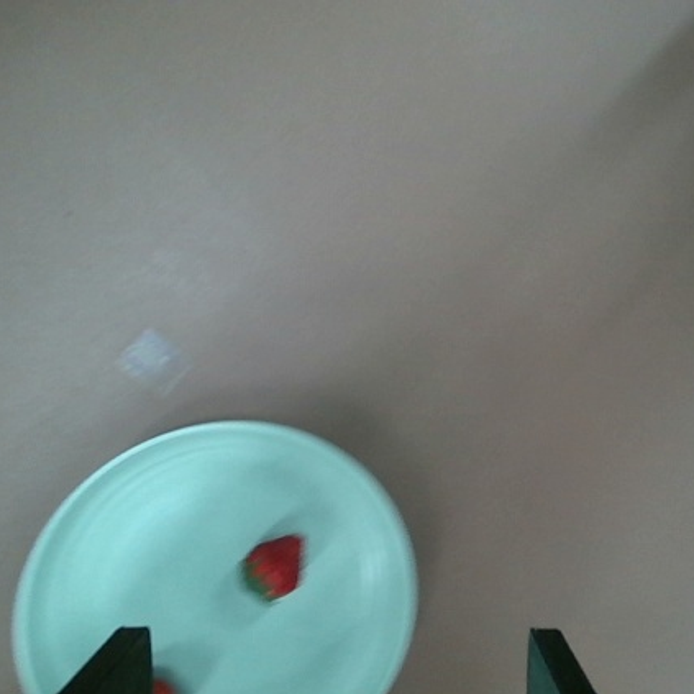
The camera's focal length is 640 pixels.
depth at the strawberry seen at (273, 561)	0.33 metres.
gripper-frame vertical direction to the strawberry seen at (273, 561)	Down.
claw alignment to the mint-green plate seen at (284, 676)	Left by 0.04 metres / down by 0.11 metres.
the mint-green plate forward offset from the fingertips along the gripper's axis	0.18 metres.
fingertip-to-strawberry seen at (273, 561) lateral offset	Left by 0.05 metres.
